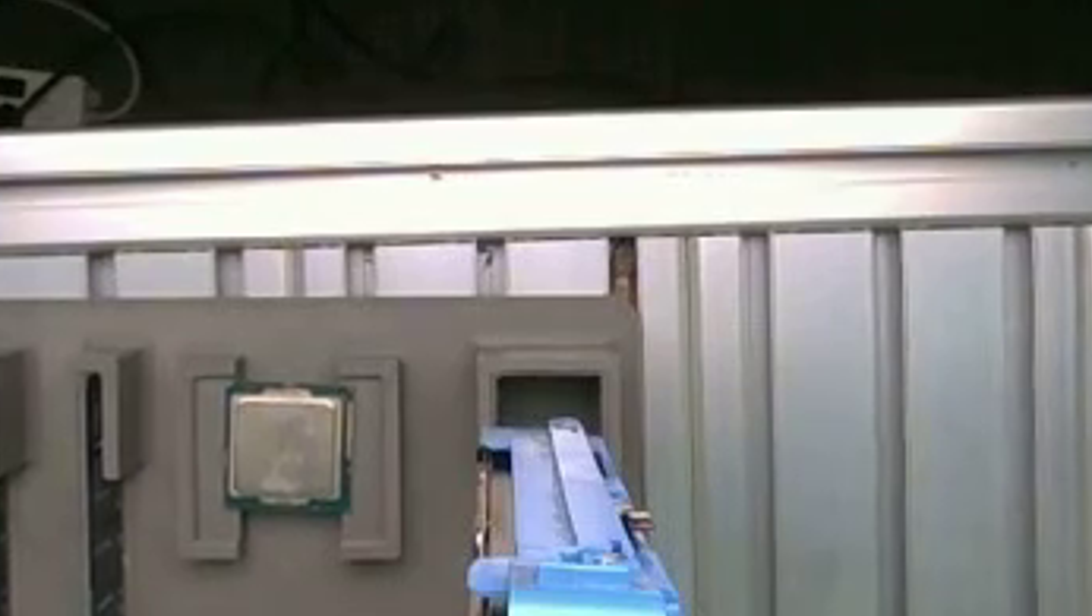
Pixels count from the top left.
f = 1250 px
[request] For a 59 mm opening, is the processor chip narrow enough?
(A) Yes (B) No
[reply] (A)
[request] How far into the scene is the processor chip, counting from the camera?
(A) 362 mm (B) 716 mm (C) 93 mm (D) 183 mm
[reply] (A)
